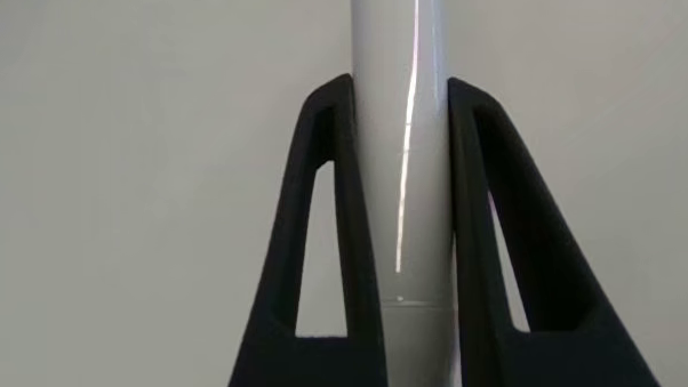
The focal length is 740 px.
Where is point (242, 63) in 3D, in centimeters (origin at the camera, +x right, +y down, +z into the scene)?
(-3.5, -4.5, 25.0)

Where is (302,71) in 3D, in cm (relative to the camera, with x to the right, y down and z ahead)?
(-1.4, -4.2, 24.8)

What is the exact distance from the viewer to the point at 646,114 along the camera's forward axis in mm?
239

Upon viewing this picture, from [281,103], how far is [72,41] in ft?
0.26

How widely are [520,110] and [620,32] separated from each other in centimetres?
4.5

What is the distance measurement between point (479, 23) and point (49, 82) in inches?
5.87

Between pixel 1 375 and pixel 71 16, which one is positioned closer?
pixel 1 375

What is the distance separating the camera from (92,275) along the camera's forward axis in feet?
0.78

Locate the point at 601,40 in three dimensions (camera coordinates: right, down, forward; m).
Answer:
(0.087, -0.052, 0.246)

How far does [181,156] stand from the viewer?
243 mm

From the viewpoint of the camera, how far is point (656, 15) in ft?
0.81

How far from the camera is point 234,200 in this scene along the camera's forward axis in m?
0.24

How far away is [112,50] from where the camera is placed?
0.830 ft

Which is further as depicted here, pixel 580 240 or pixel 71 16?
pixel 71 16

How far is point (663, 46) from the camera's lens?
244 mm

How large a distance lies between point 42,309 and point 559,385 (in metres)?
0.20

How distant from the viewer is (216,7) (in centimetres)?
25.5

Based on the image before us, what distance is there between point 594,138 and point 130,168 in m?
0.15

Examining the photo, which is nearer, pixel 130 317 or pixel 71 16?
pixel 130 317

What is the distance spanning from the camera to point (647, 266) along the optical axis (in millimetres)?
228

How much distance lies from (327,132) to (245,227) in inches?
4.99
